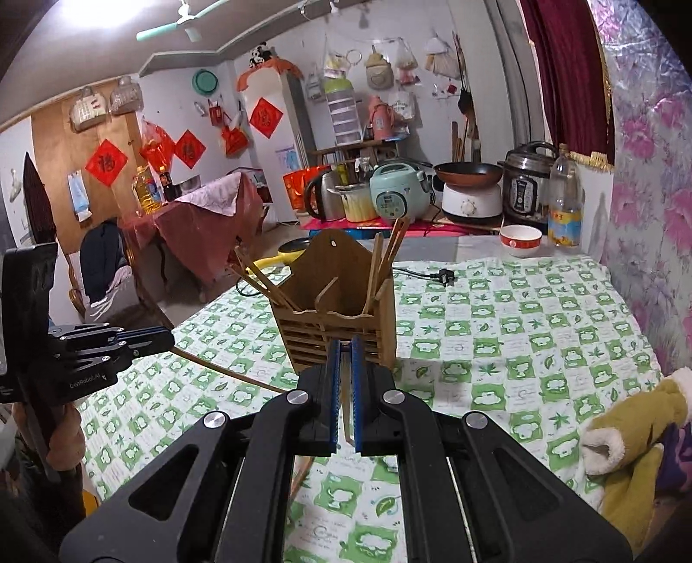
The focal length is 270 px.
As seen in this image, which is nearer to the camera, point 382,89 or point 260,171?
point 382,89

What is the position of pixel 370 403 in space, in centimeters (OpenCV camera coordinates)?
(0.7, 4.0, 7.7)

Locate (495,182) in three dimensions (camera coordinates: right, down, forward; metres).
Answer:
(0.486, -0.310, 0.732)

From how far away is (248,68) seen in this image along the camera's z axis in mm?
2197

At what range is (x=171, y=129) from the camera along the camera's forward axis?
6.393 feet

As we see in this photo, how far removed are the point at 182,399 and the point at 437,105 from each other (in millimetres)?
2516

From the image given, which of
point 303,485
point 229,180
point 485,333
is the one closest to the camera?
point 303,485

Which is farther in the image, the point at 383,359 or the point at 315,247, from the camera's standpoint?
the point at 315,247

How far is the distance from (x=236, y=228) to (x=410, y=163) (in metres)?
1.457

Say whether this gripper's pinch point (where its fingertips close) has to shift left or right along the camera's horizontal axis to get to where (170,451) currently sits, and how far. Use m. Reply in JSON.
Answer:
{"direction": "left", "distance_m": 0.047}

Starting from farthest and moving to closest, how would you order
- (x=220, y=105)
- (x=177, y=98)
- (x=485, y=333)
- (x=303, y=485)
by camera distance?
(x=220, y=105) > (x=177, y=98) > (x=485, y=333) > (x=303, y=485)

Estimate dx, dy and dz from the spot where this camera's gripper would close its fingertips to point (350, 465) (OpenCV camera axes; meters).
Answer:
(0.004, 0.162, 0.102)

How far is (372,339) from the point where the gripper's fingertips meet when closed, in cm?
17.0

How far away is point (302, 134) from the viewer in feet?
7.604

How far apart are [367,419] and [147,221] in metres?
1.763

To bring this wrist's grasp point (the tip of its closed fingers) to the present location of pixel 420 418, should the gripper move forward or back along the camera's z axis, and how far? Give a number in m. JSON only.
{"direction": "back", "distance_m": 0.063}

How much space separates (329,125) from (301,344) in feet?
8.380

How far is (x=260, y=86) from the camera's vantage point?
1995mm

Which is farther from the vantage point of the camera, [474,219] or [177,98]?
[177,98]

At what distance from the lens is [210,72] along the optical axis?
211.8cm

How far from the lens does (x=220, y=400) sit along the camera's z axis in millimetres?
336

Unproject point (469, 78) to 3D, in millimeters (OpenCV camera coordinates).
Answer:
(966, -1562, 1483)

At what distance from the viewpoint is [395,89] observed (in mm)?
1911

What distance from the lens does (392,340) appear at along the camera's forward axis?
33.2cm

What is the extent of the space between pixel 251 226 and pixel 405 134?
1506 millimetres

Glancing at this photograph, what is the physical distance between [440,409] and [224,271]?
6.529ft

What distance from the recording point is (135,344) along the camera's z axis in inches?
6.19
